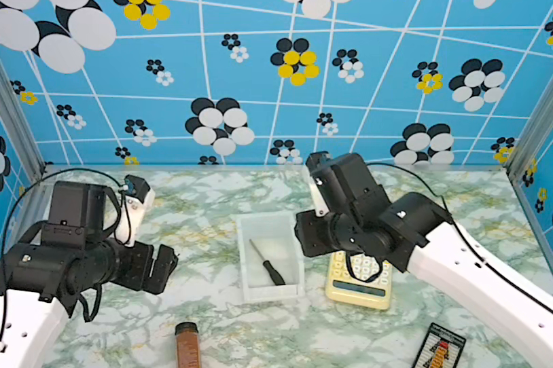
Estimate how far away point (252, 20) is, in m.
0.977
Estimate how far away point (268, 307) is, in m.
0.985
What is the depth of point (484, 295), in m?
0.498
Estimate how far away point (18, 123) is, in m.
1.140
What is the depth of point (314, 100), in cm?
112.1
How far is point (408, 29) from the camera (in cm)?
99.2
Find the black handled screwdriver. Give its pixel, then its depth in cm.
(275, 276), 101.8 cm
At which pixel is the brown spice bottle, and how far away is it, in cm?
(188, 339), 91.0 cm
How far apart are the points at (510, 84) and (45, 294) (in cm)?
103.2
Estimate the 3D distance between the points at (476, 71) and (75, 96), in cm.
86.6
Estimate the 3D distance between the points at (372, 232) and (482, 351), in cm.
51.7
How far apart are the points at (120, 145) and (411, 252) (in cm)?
86.2
